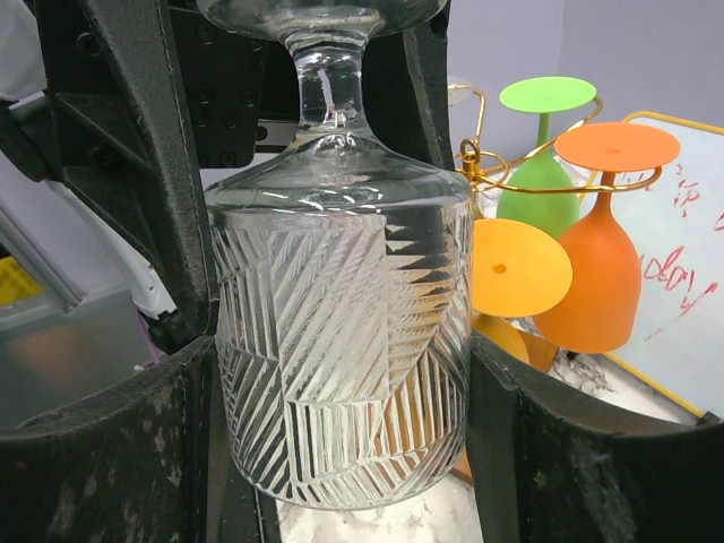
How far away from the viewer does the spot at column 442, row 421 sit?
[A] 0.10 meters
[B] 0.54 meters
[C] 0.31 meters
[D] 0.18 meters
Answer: [A] 0.10 meters
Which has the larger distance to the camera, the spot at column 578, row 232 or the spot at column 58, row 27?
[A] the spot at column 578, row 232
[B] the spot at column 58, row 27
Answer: [A] the spot at column 578, row 232
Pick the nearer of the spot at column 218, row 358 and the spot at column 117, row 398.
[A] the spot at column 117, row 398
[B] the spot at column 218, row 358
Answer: [A] the spot at column 117, row 398
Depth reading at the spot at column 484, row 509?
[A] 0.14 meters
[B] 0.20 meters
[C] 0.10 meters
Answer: [C] 0.10 meters
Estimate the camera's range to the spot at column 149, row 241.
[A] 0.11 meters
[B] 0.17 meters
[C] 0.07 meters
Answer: [A] 0.11 meters
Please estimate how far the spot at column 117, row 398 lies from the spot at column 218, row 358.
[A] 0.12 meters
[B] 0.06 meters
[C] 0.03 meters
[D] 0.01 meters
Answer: [C] 0.03 meters
